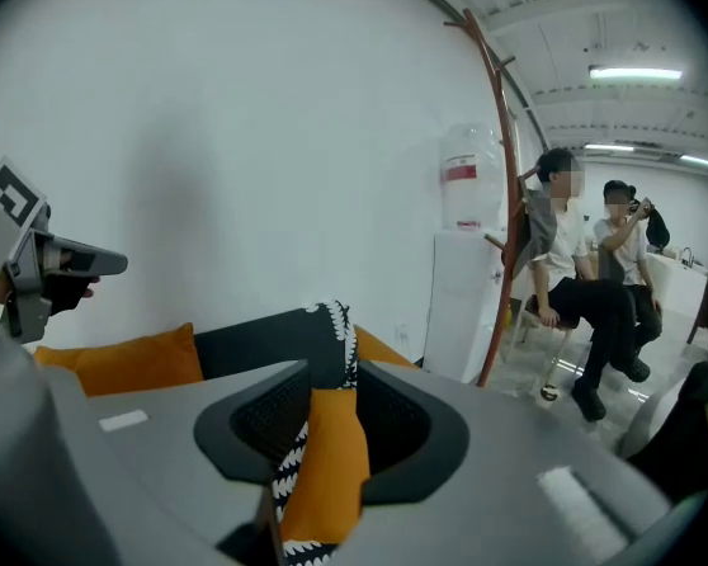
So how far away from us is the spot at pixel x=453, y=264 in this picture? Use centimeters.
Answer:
about 83.9cm
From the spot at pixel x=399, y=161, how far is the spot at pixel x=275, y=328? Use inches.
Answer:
about 29.1in
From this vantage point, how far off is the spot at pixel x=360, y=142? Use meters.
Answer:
about 0.557m
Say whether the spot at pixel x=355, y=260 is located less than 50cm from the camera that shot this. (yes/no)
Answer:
no
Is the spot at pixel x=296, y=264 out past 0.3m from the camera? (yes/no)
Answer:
yes
